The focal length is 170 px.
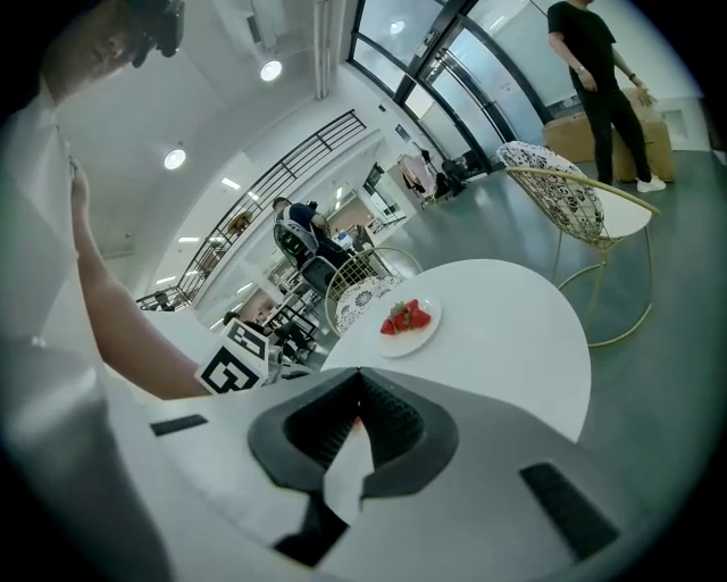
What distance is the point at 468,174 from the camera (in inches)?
122.02

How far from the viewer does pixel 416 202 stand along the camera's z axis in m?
4.595

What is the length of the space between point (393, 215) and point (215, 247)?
226.17 inches

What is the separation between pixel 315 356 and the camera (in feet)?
7.400

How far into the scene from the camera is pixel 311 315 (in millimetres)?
3756

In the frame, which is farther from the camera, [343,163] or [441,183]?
[343,163]

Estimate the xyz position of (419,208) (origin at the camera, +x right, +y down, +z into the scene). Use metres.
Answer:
(1.677, -2.320, 4.616)

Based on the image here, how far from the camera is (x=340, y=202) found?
535.3cm

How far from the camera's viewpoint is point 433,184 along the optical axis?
3.498 meters

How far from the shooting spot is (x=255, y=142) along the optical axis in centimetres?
337.3

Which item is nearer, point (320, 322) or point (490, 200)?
point (490, 200)

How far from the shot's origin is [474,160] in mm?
2733

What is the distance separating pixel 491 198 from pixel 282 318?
12.901ft

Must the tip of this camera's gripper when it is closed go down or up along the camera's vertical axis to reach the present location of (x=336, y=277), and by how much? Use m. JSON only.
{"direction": "up", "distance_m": 0.115}

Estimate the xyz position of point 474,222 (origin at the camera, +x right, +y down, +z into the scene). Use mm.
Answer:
(1584, -930, 2092)

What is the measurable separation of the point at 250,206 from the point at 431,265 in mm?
4725

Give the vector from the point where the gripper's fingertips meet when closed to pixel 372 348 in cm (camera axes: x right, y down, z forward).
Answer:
(2.7, 7.5, 24.4)

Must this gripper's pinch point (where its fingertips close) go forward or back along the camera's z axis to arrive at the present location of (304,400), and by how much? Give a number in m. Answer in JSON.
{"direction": "back", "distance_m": 0.044}

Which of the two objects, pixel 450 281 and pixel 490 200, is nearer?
pixel 450 281

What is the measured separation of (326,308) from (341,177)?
4.969 metres

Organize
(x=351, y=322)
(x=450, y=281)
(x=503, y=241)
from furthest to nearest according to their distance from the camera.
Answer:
(x=503, y=241), (x=351, y=322), (x=450, y=281)

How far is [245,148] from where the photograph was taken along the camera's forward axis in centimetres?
335.0

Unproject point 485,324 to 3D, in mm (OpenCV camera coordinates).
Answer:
(170, 50, 204)

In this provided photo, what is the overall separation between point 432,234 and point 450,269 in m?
2.814

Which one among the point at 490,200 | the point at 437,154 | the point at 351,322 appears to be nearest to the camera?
the point at 351,322

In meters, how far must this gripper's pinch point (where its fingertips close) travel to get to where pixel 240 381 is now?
0.137

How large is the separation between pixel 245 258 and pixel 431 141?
219.17 inches
